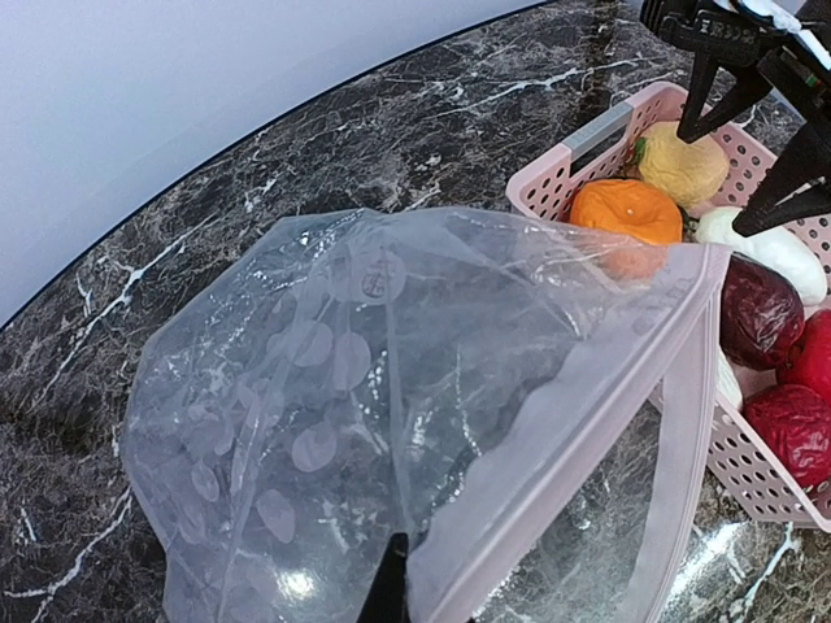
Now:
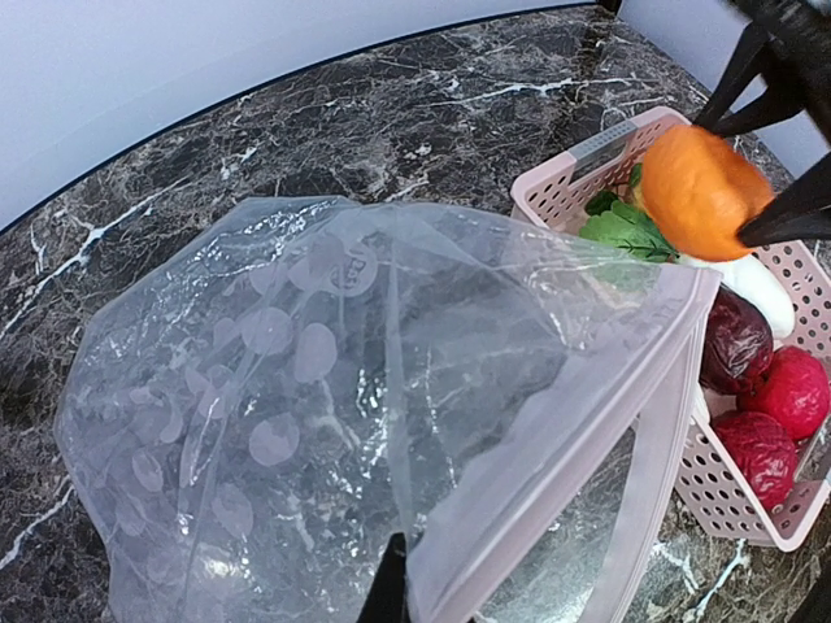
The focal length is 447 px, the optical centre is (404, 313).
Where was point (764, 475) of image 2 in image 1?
[802, 450]
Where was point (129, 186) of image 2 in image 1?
[162, 228]
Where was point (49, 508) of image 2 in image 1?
[107, 527]
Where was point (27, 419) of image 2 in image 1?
[84, 448]
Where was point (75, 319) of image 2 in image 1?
[123, 354]
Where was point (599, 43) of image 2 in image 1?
[601, 28]
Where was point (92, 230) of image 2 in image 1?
[133, 272]
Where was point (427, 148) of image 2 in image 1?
[437, 158]
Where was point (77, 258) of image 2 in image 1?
[121, 299]
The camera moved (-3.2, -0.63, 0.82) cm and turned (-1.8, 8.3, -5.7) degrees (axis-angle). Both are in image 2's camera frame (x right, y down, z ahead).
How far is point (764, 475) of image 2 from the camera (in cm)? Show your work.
Same point in image 1: (802, 450)
Lens distortion: too large to triangulate
Depth by eye ~ 20.0 cm
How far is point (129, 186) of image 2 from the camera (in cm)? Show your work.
Same point in image 1: (162, 228)
Lens distortion: too large to triangulate
Depth by eye ~ 35.5 cm
